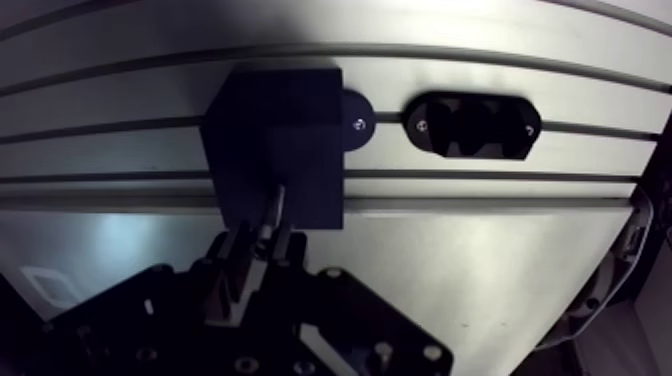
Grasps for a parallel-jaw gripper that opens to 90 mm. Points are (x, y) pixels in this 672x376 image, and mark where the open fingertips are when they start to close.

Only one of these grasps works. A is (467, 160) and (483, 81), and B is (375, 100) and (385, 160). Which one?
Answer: A

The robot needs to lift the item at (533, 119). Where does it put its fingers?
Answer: [[466, 163], [487, 77]]

